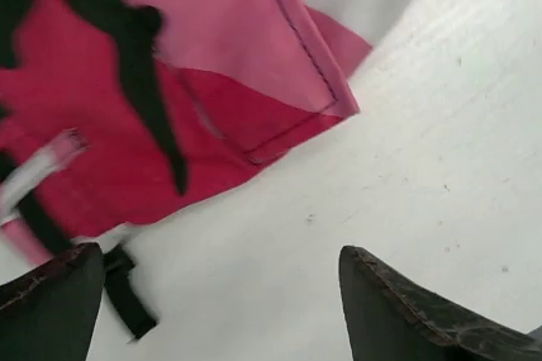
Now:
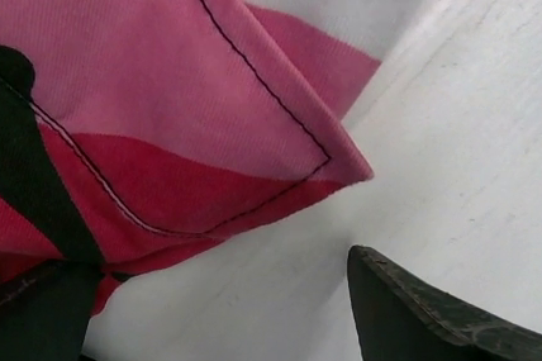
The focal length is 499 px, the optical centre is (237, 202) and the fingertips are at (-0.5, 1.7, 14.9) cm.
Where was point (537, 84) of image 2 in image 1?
[434, 92]
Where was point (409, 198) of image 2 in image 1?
[343, 151]
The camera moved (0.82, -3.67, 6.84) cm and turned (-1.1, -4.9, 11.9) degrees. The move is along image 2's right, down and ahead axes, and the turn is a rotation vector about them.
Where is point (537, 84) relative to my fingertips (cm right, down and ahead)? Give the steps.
In image 1: (434, 92)
Lens distortion: small
Corrected for the turn = (434, 92) rotated by (1.1, 4.9, -11.9) degrees = (456, 33)
Shift in x = 456 - 537 = -81 px
Pixels from centre = 456 - 237 = 219 px
Depth = (focal length * move right - pixels from centre * move ahead) / shift = (499 * 0.82 - 219 * 6.84) / (-81) = (409.18 - 1497.96) / (-81) = -1088.78 / (-81) = 13.4 cm
Right of the camera = (x - centre x) * depth / focal length = (537 - 237) * 13.4 / 499 = 8.1 cm
Down from the camera = (y - centre y) * depth / focal length = (84 - 202) * 13.4 / 499 = -3.2 cm
Offset = (right, down, depth) - fingertips = (8.1, -3.2, 13.4) - (-0.5, 1.7, 14.9) = (8.6, -4.9, -1.5) cm
Between the fingers? no
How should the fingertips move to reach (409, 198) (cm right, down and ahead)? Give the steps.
In image 1: (343, 151)
Lens distortion: small
Corrected for the turn = (343, 151) rotated by (1.1, 4.9, -11.9) degrees = (374, 114)
Shift in y = 114 - 198 = -84 px
Pixels from centre = 114 - 202 = -88 px
Depth = (focal length * move down - pixels from centre * move ahead) / shift = (499 * (-3.67) - (-88) * 6.84) / (-84) = (-1831.33 - (-601.92)) / (-84) = -1229.41 / (-84) = 14.6 cm
Right of the camera = (x - centre x) * depth / focal length = (409 - 237) * 14.6 / 499 = 5.0 cm
Down from the camera = (y - centre y) * depth / focal length = (198 - 202) * 14.6 / 499 = -0.1 cm
Offset = (right, down, depth) - fingertips = (5.0, -0.1, 14.6) - (-0.5, 1.7, 14.9) = (5.5, -1.8, -0.3) cm
Between the fingers? no
